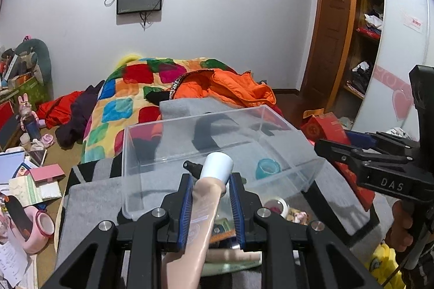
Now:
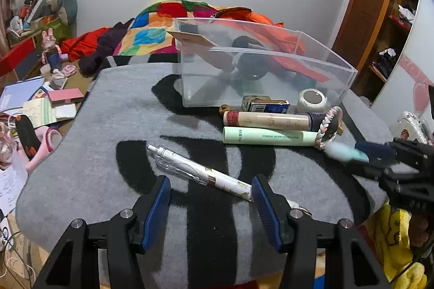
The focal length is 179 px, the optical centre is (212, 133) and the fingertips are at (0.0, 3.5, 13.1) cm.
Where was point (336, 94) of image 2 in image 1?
[305, 179]
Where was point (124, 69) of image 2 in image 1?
[90, 188]
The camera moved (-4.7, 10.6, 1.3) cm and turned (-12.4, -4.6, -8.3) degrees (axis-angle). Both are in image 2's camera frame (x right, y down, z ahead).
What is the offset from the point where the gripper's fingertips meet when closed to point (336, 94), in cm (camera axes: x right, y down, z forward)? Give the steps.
Match in image 1: (305, 179)
Lens distortion: too large to triangulate
Depth: about 22.9 cm
Right of the camera: about 19.7 cm
Down from the camera: about -6.2 cm
Offset = (right, down, depth) - fingertips = (19.7, -6.2, 22.9) - (0.0, 3.5, 13.1) = (19.7, -9.7, 9.8) cm
Between the fingers? no
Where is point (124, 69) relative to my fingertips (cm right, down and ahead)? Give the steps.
Match in image 1: (90, 188)
Lens distortion: too large to triangulate
Depth: about 24.2 cm
Right of the camera: about -13.6 cm
Down from the camera: about -9.9 cm
Offset = (right, down, depth) - fingertips = (-13.6, -9.9, 24.2) - (0.0, 3.5, 13.1) = (-13.6, -13.4, 11.1) cm
Between the fingers? no
